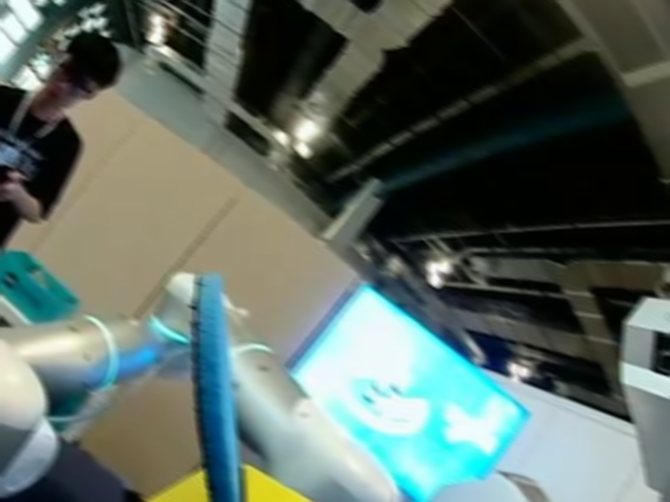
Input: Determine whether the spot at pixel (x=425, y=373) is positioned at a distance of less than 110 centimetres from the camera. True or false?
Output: False.
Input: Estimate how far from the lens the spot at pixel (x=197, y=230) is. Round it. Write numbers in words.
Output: Two hundred nine centimetres.
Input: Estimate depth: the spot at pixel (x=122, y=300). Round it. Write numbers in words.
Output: One hundred ninety-five centimetres.
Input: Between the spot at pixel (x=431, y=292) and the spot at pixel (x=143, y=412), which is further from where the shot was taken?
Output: The spot at pixel (x=431, y=292).
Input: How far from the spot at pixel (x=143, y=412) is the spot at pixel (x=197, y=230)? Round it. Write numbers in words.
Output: One hundred three centimetres.
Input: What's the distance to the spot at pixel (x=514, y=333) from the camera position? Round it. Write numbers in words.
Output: Six hundred seventy-eight centimetres.
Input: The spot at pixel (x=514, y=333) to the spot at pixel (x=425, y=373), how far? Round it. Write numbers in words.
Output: Five hundred eighty centimetres.
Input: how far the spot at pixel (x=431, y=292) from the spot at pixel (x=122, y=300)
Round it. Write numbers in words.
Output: Six hundred fifty-five centimetres.
